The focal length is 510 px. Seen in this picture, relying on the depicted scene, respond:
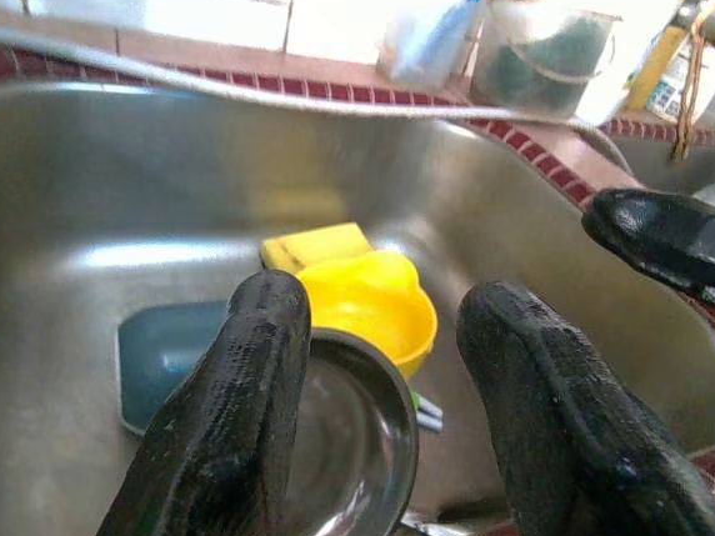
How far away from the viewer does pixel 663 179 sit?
0.626 m

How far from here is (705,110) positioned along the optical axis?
0.607 m

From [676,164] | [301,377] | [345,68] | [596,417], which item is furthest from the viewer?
[676,164]

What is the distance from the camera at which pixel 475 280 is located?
17.99 inches

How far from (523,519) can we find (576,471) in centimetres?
2.0

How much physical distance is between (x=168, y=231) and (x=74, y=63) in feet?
0.442

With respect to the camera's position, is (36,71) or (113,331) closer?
(36,71)

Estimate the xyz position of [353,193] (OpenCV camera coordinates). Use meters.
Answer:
(-0.004, -0.067, 0.449)

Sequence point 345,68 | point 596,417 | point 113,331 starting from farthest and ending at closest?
point 345,68, point 113,331, point 596,417

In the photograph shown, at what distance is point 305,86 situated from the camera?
0.388m

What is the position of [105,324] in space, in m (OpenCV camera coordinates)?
(-0.176, 0.039, 0.348)

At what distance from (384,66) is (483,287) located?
380 mm

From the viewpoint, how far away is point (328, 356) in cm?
26.8

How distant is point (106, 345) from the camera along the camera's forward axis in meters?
0.336

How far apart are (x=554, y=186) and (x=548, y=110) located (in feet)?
0.304

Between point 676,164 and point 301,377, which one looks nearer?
point 301,377

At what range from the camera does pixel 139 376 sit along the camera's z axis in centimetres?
26.9

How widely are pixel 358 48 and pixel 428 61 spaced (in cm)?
7.1

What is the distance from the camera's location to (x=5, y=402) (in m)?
0.277

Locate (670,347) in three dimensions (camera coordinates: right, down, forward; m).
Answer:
(0.191, 0.049, 0.308)

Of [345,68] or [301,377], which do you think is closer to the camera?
[301,377]

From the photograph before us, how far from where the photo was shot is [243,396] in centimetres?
6.3

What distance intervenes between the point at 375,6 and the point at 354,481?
383mm
